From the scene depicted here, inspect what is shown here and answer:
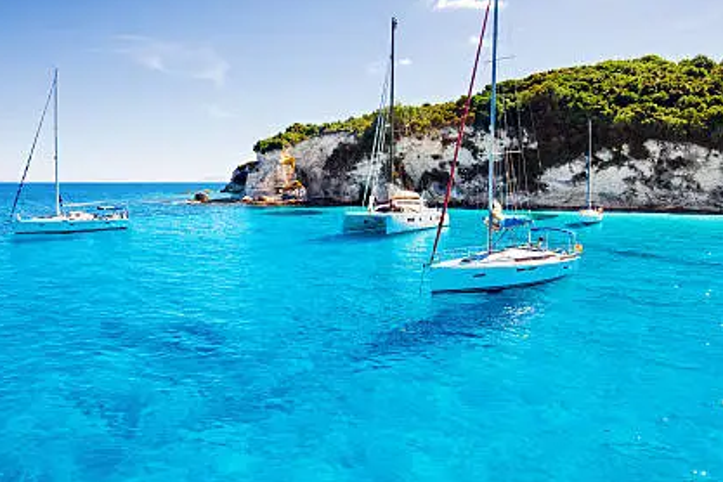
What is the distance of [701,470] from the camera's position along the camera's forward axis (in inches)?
389

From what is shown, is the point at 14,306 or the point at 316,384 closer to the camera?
the point at 316,384

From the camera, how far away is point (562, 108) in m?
75.7

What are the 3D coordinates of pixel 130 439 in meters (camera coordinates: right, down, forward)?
(-5.33, 4.58, 10.86)

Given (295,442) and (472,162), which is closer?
(295,442)

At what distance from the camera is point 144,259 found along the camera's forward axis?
116 feet

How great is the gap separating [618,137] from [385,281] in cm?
5845

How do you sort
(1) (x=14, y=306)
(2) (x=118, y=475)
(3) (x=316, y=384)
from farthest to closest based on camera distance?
(1) (x=14, y=306)
(3) (x=316, y=384)
(2) (x=118, y=475)

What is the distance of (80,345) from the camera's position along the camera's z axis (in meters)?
17.0

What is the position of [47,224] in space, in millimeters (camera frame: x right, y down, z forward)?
(-31732, -1655, 47161)

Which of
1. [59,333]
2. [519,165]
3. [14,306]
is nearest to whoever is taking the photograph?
[59,333]

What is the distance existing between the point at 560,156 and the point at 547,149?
8.01 ft

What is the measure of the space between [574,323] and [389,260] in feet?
52.1

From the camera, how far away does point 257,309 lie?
22016 mm

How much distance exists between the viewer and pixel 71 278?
28.6m

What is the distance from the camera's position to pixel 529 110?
78340mm

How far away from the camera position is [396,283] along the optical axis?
27071 millimetres

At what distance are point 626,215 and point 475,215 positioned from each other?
19.7 m

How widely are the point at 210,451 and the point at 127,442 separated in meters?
2.03

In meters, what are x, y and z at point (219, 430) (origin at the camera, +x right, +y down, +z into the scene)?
(-3.39, 4.50, 11.27)

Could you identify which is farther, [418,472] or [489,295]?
[489,295]

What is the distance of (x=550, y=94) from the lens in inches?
3040

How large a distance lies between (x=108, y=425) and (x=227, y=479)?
404 centimetres
